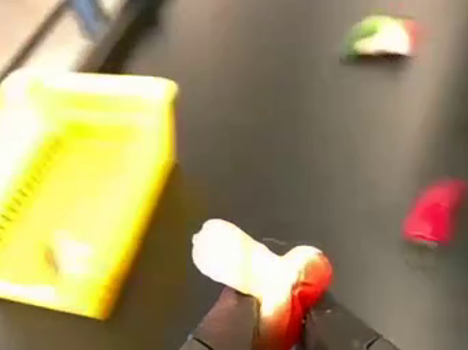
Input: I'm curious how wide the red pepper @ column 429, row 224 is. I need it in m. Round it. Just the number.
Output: 0.02
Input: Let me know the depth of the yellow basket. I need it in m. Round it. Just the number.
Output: 0.32
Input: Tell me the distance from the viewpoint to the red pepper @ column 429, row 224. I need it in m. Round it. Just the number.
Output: 0.24
